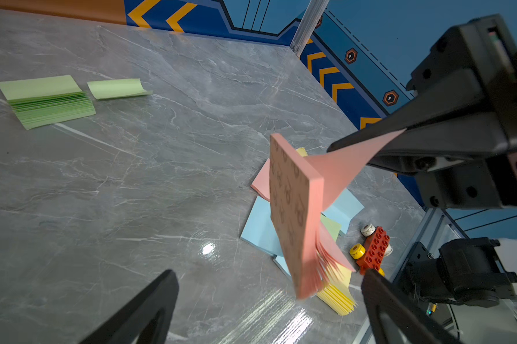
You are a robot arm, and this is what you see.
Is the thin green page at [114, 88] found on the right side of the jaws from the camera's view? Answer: no
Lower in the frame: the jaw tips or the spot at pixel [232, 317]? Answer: the spot at pixel [232, 317]
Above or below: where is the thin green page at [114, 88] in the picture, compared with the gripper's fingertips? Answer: above
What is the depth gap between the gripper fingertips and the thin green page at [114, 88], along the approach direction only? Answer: approximately 289 mm
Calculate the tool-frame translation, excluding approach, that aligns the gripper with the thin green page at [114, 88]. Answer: left by 264 mm, then up by 56 mm
